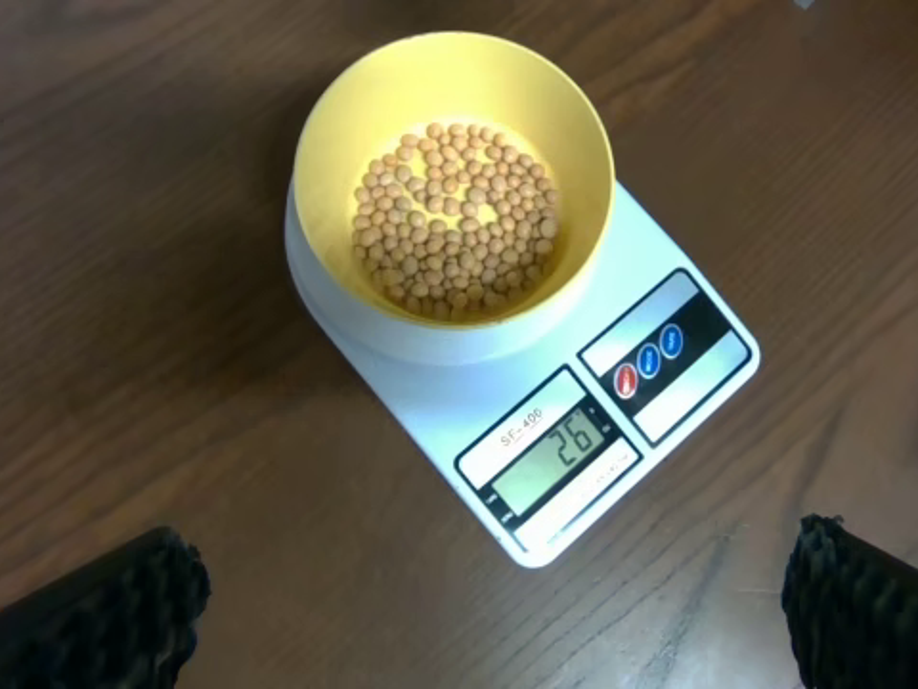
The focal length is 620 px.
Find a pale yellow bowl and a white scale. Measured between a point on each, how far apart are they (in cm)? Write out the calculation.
Pale yellow bowl: pixel (440, 77), depth ≈ 25.6 cm
White scale: pixel (542, 423), depth ≈ 27.6 cm
Gap across the image ≈ 15.2 cm
Depth gap = 27.6 − 25.6 = 2.0 cm
Total distance = √(gap across the image² + depth gap²) = √(15.2² + 2.0²) = 15.3 cm
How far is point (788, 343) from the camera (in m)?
0.311
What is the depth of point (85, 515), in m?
0.276
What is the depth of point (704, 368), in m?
0.289
